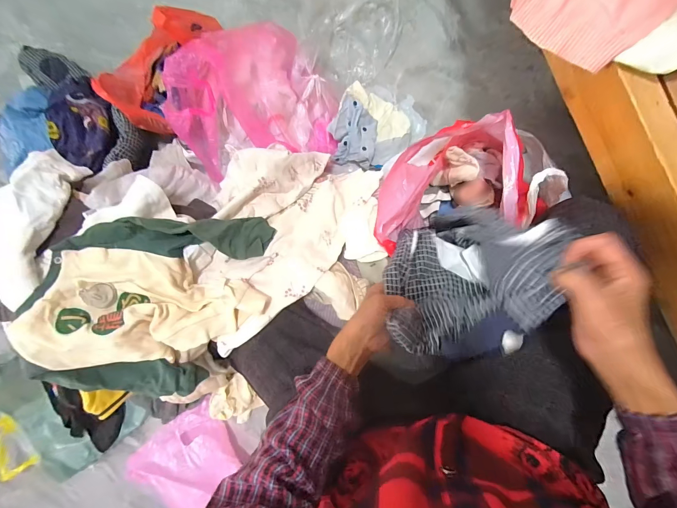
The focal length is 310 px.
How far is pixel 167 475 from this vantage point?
26.02 inches

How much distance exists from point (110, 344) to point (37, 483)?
73.6cm

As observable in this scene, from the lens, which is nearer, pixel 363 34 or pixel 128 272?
pixel 128 272

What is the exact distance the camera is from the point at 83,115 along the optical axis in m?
0.631

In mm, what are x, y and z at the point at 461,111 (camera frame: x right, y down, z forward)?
(247, -287, 617)

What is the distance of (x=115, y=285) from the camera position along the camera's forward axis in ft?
1.376

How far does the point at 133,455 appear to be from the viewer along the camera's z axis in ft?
2.235

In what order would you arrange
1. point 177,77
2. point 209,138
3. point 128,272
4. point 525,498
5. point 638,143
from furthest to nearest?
point 209,138 > point 177,77 > point 128,272 > point 638,143 > point 525,498

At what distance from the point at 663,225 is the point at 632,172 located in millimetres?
69

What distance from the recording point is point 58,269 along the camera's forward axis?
40.5 centimetres

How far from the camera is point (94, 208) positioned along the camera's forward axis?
1.465 ft

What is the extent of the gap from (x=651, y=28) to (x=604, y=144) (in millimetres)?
118

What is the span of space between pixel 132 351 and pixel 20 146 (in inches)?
23.84

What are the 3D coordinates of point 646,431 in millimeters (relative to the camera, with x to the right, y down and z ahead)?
(264, 153, 263)

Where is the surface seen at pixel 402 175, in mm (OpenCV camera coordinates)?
(99, -120, 470)

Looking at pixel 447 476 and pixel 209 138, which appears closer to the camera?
pixel 447 476

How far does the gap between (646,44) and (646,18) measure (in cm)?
2.4

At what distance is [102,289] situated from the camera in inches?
16.20

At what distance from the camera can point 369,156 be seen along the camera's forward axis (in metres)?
0.616

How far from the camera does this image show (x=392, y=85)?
63.5 cm

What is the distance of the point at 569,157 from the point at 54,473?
1257 mm

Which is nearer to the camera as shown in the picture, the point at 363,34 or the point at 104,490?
the point at 363,34

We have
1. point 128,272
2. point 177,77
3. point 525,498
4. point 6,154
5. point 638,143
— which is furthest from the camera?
point 6,154
